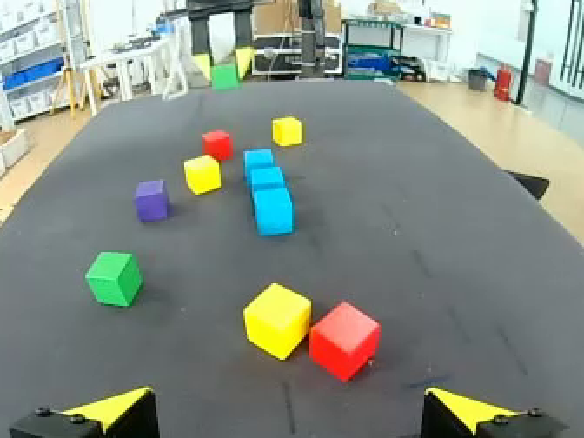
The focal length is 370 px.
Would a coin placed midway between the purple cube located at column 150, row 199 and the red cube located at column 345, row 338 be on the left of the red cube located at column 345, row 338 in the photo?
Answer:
yes
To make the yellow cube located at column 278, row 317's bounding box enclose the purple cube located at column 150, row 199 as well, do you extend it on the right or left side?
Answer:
left
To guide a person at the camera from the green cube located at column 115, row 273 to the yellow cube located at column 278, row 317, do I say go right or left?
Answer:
right
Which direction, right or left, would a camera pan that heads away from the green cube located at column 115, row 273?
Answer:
right
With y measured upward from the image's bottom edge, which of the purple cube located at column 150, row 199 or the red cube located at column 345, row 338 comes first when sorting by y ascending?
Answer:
the red cube
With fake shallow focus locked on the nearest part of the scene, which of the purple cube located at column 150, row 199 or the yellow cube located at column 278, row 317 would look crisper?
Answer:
the yellow cube
